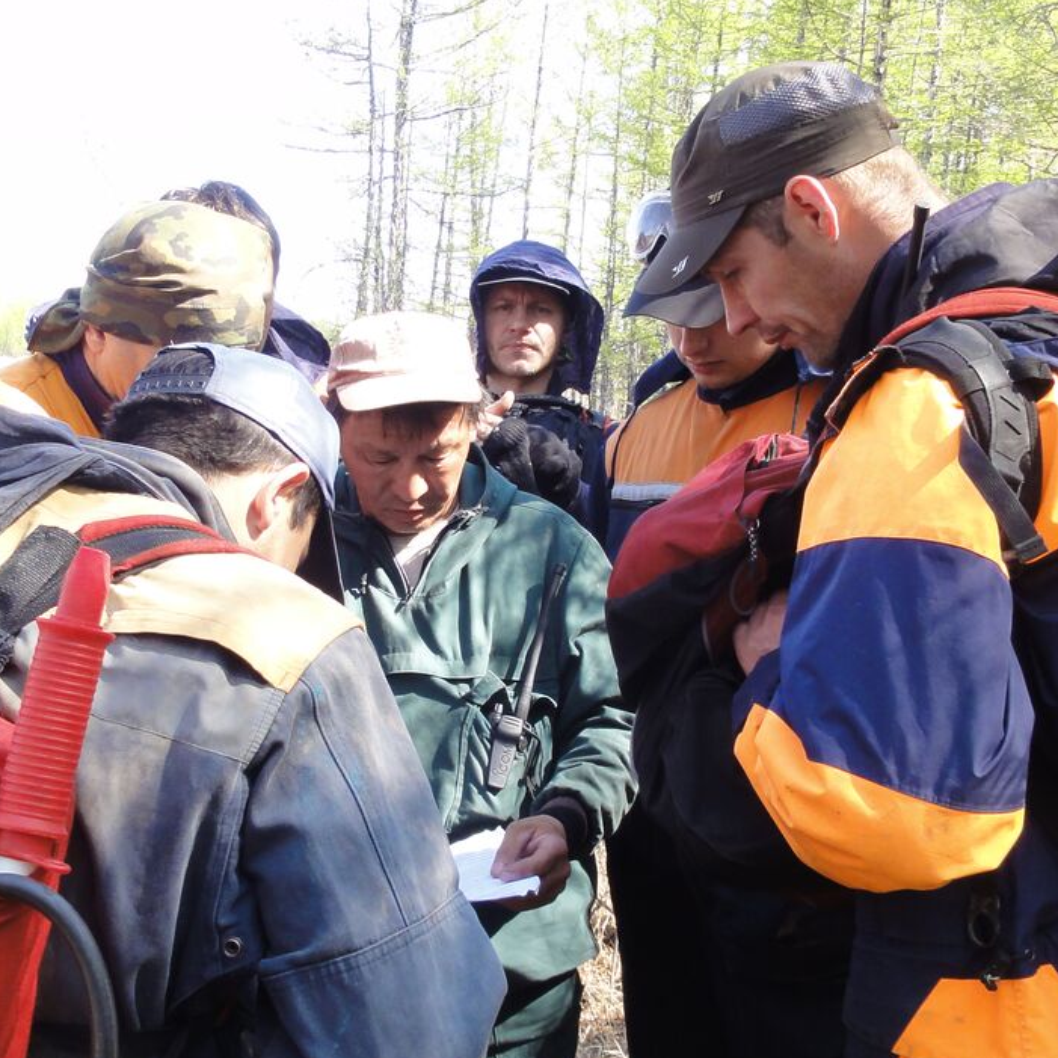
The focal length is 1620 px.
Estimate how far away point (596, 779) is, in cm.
192.8
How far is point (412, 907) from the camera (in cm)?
112.7
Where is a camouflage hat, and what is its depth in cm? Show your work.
Pixel: (169, 282)
Edges: (36, 325), (270, 263)
Size in pixels = √((270 − 36)² + (325 − 263)²) = 242 px
Physical size ≈ 28.8 cm
Distance = focal length × physical size ÷ size in pixels = 1620 × 28.8 ÷ 242 = 192.8 cm
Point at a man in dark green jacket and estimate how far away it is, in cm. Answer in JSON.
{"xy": [491, 770], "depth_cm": 191.4}
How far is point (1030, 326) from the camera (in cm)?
124.6
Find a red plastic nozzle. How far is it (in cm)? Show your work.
Pixel: (53, 722)
Edges: (20, 861), (91, 548)
Size in pixels = √((91 − 20)² + (861 − 548)²) = 321 px
Physical size ≈ 18.2 cm
Distance = focal length × physical size ÷ size in pixels = 1620 × 18.2 ÷ 321 = 91.9 cm
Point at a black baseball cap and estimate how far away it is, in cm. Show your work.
Pixel: (761, 156)
Edges: (633, 299), (859, 77)
Size in pixels = √((859 − 633)² + (299 − 77)²) = 317 px
Physical size ≈ 27.9 cm
Distance = focal length × physical size ÷ size in pixels = 1620 × 27.9 ÷ 317 = 142.6 cm
